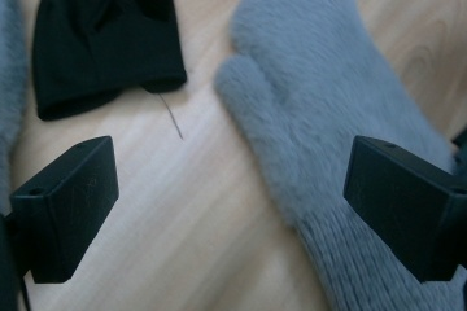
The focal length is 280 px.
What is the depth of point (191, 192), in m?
0.151
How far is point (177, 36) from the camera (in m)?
0.182
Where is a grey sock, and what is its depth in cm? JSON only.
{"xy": [310, 91], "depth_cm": 16.3}
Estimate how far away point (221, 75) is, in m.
0.176
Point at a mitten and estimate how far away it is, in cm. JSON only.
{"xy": [107, 42], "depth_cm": 17.3}
